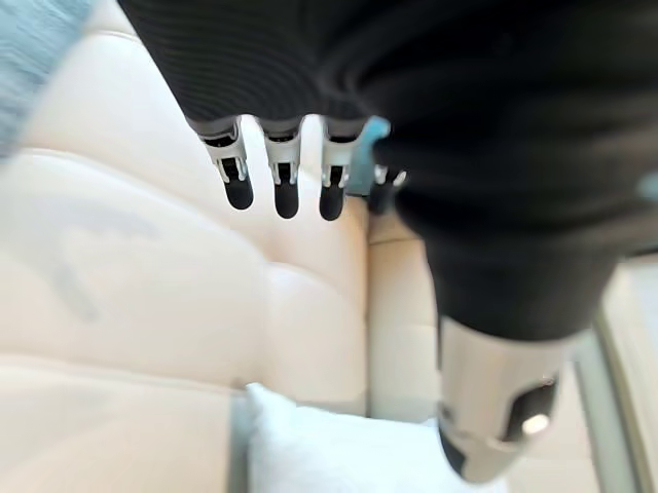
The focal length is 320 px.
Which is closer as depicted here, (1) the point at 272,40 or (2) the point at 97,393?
(1) the point at 272,40

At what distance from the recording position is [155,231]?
0.301 metres

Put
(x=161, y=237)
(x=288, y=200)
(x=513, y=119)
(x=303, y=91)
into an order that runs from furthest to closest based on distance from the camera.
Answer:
(x=161, y=237) → (x=288, y=200) → (x=303, y=91) → (x=513, y=119)

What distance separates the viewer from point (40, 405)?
0.216 meters

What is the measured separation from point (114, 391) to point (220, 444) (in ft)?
0.377

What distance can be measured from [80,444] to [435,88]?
30.6 centimetres

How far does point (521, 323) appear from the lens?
57 mm

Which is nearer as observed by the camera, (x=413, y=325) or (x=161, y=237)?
(x=161, y=237)

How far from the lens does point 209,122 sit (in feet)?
0.331

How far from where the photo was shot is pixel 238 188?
0.177 meters

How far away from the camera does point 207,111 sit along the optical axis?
8.9cm

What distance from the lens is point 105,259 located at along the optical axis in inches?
10.41

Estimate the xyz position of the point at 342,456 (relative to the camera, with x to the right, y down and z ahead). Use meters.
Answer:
(0.007, 0.194, 0.328)

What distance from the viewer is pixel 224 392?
12.85 inches

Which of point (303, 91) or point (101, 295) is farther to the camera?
point (101, 295)

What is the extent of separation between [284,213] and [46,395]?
20.6cm

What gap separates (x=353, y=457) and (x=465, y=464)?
0.290 metres

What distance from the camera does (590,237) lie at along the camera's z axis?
1.98 inches

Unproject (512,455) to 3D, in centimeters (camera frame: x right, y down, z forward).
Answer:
(4.1, 4.4, 7.5)

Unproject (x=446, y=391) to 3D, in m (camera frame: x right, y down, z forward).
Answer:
(0.025, 0.029, 0.074)

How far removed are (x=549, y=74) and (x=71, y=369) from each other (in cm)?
30.7

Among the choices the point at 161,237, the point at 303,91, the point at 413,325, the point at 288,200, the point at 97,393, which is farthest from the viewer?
the point at 413,325

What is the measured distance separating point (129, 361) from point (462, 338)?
0.929 ft
